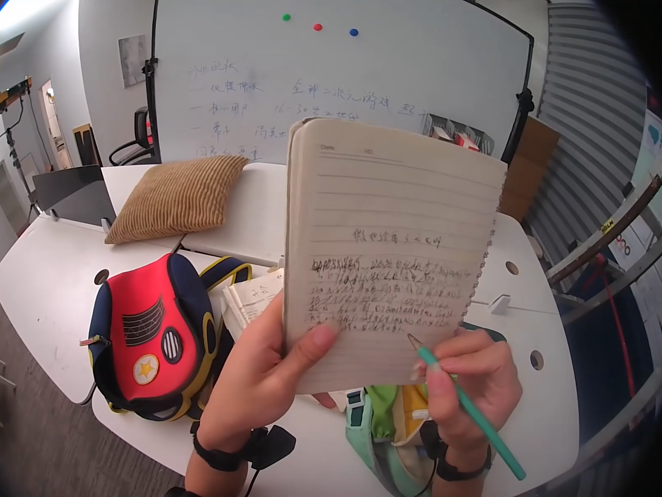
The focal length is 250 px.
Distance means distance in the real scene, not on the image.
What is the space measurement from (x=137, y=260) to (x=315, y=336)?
0.652 meters

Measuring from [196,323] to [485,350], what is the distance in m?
0.373

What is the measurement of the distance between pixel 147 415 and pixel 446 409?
0.420 m

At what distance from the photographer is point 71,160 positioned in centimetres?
178.7

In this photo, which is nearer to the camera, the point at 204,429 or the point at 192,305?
the point at 204,429

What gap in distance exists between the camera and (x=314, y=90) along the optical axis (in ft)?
2.431

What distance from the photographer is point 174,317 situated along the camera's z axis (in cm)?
34.2

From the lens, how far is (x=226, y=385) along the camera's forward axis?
148mm

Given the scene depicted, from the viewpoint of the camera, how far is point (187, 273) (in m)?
0.439

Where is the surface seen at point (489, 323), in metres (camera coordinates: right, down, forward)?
(0.382, 0.170, 0.499)

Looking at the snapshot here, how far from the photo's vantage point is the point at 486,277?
2.036 ft

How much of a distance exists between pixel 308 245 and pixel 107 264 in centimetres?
73.0

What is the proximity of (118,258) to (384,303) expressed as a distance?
2.429 ft

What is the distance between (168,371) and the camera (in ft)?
1.030

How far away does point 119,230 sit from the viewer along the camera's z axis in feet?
1.762

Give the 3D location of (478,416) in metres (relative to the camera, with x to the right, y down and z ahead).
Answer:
(0.109, 0.114, 0.126)

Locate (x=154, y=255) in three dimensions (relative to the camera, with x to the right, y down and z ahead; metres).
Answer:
(-0.488, 0.015, 0.581)

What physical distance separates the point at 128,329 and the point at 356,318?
1.505ft

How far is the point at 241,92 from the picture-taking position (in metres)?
0.751
